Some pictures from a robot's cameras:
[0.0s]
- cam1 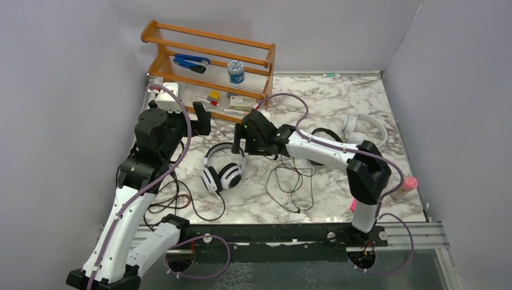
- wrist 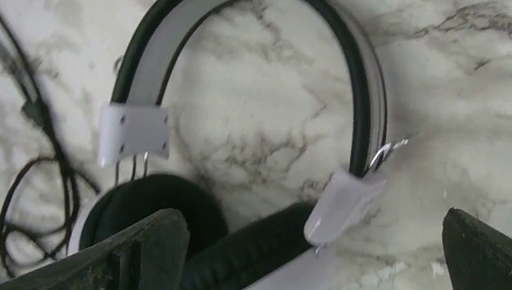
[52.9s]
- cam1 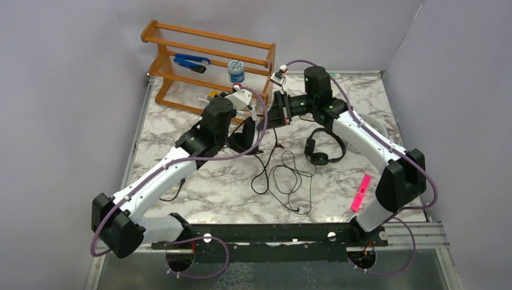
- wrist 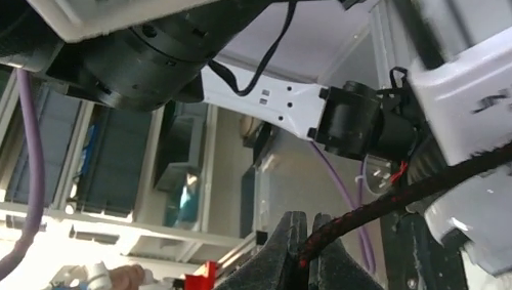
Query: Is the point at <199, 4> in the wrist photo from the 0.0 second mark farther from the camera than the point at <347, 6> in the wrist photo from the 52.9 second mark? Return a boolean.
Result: True
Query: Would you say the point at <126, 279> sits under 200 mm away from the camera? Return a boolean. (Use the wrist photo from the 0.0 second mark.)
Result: True
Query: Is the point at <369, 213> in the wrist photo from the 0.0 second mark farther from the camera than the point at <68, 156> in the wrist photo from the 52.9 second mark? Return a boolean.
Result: False
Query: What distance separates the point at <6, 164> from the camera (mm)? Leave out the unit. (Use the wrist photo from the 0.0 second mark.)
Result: 433
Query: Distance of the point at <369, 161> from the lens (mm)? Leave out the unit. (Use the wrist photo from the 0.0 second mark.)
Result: 188
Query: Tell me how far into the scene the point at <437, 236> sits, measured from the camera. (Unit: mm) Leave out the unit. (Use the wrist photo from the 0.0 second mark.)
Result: 224
